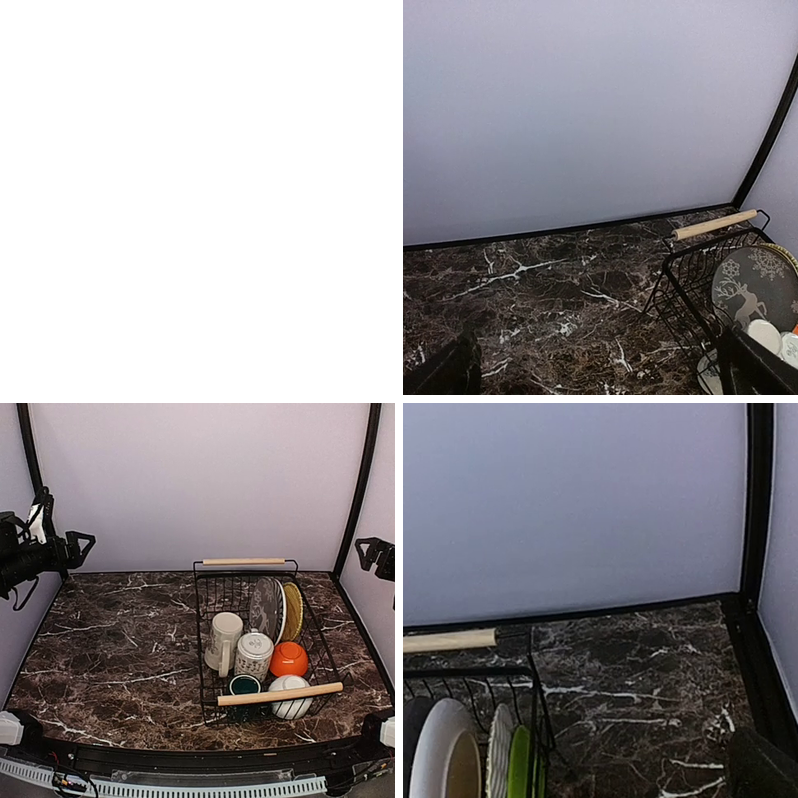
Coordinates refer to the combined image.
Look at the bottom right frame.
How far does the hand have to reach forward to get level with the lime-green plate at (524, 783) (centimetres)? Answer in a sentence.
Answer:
The lime-green plate at (524, 783) is 13.8 centimetres ahead.
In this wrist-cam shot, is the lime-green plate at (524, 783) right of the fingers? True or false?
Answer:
False.
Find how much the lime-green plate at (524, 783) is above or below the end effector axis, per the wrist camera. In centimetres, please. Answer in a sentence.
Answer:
I'd say 24.0 centimetres down.
